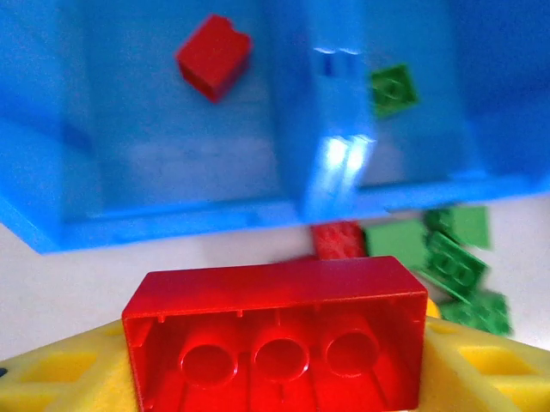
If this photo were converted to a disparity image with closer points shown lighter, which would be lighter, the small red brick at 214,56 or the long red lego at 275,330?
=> The long red lego.
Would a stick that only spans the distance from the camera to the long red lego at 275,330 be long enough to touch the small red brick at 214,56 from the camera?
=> No.
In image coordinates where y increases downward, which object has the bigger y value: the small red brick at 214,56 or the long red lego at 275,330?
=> The long red lego.
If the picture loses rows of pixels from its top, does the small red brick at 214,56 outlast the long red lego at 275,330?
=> No.
